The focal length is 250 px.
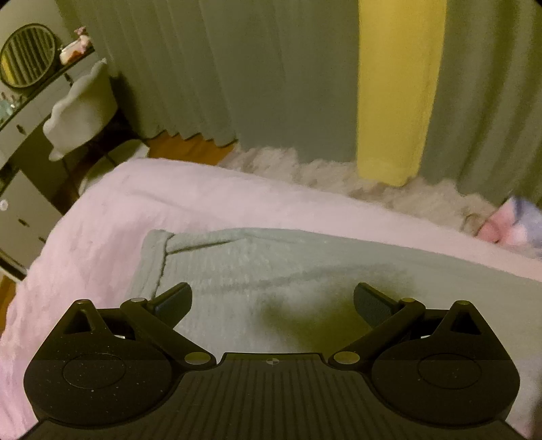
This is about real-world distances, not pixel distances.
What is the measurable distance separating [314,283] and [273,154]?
37.71 inches

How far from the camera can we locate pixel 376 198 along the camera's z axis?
3.128 ft

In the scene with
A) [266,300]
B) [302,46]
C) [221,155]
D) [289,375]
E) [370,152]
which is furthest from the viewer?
[221,155]

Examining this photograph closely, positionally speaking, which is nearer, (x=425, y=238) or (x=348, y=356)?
(x=348, y=356)

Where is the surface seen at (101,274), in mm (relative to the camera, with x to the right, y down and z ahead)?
(-311, 87, 371)

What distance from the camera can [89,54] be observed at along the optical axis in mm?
937

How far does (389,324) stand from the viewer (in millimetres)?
78

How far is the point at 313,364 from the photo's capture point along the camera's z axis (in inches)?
2.35

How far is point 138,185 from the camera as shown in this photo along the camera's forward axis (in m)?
0.498

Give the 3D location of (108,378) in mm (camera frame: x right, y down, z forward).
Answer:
(-42, 39, 45)

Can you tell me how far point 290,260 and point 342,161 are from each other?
0.859 meters

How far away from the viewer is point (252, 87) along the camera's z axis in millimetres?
930

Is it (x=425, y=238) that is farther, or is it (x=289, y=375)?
(x=425, y=238)

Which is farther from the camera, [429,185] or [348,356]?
[429,185]

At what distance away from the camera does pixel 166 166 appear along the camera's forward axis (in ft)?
1.766

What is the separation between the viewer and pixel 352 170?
3.443 ft

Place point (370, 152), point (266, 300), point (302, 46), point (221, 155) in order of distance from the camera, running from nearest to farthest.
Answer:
1. point (266, 300)
2. point (302, 46)
3. point (370, 152)
4. point (221, 155)

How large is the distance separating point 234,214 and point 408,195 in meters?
0.816

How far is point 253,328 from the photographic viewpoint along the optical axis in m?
0.292

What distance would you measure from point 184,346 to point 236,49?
1.042 metres

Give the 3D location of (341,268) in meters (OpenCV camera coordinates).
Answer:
(0.088, 0.055, 0.321)

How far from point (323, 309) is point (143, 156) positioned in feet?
4.655

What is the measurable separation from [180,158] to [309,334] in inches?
49.20
